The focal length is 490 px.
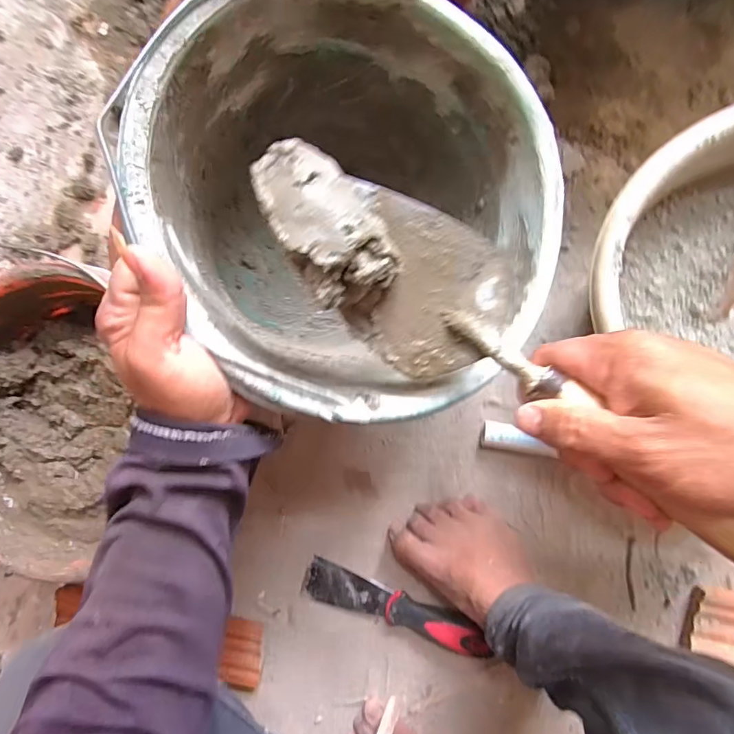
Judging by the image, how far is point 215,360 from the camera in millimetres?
257

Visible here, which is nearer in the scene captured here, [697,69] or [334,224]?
[334,224]

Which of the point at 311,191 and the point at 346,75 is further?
the point at 346,75

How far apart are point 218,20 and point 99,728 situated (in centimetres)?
36.5

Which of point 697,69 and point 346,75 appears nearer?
point 346,75

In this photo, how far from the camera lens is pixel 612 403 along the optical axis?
0.739 ft

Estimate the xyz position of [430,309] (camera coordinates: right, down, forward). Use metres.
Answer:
(0.036, -0.034, 0.286)

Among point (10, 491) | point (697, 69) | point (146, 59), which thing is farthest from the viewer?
point (697, 69)

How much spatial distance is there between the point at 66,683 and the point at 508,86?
1.390ft

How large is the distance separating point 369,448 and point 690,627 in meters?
0.35

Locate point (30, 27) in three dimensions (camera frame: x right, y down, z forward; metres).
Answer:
(-0.366, -0.369, 0.503)

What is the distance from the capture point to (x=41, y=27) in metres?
0.50

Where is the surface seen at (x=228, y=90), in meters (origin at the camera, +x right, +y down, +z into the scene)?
(-0.092, -0.183, 0.315)

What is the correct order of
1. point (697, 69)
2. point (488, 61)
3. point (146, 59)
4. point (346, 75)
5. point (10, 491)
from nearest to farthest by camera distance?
point (146, 59) < point (488, 61) < point (346, 75) < point (10, 491) < point (697, 69)

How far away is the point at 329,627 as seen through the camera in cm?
53.1

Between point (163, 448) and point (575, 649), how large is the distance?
296 mm

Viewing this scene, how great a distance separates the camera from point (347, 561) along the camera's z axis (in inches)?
20.44

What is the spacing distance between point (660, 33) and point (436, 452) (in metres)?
0.45

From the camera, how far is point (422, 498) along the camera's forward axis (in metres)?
0.51

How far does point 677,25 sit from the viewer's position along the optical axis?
0.46 metres

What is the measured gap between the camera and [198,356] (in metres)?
0.25

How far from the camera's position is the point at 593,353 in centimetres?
23.0

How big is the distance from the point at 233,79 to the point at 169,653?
34.0 cm
